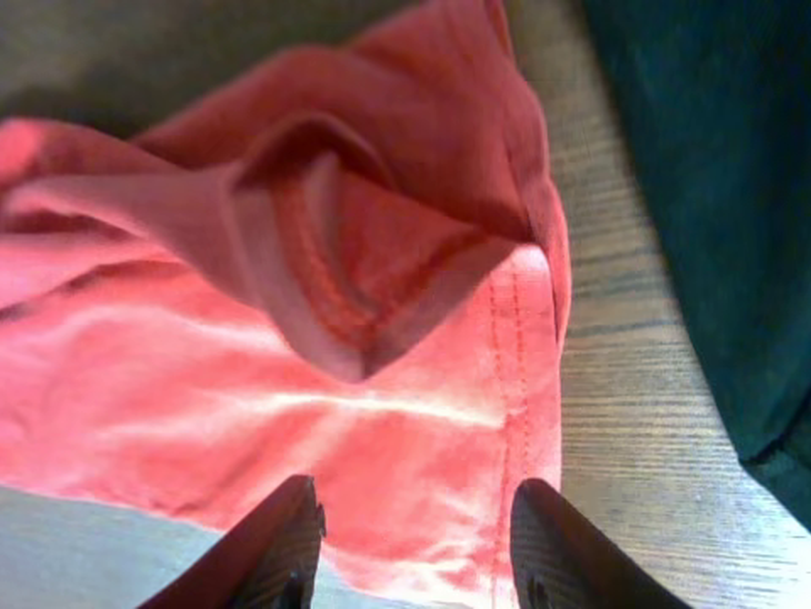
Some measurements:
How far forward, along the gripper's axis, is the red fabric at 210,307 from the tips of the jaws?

8.2 centimetres.

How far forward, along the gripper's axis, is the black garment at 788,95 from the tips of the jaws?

3.2 centimetres.

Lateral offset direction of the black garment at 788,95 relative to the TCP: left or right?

Right.

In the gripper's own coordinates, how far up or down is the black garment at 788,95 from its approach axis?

Up 6.5 centimetres.

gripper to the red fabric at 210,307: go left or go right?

Left.

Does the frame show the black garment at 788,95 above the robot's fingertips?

Yes.

